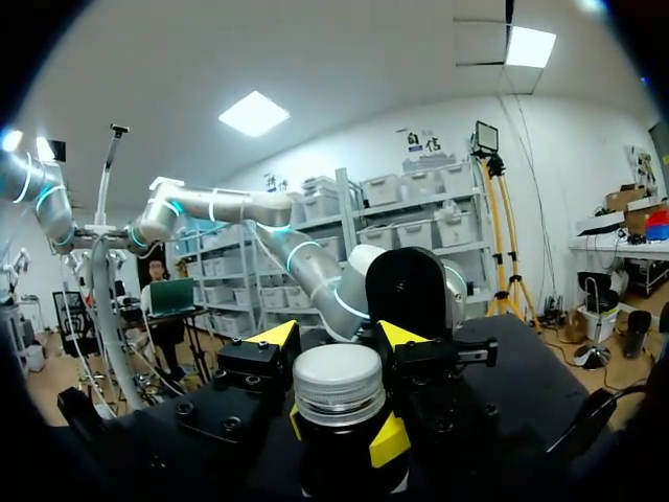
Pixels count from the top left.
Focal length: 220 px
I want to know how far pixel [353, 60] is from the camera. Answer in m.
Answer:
1.37 meters
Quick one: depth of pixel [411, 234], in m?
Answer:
1.60 meters
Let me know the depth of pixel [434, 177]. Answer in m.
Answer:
1.61 meters
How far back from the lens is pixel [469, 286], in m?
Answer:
1.51 meters
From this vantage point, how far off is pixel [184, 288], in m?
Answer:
1.19 meters
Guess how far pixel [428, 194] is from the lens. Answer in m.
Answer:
1.63 meters
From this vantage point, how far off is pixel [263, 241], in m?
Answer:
0.58 meters
